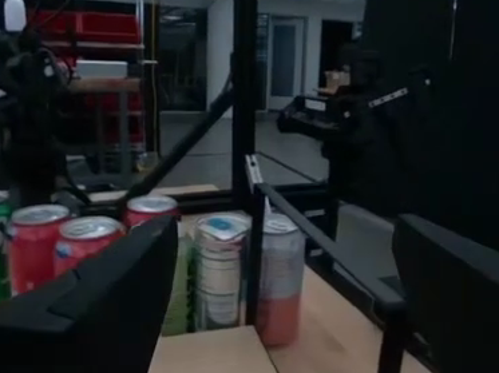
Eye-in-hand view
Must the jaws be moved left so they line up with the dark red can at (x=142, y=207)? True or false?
true
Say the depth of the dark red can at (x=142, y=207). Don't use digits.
forty-seven centimetres
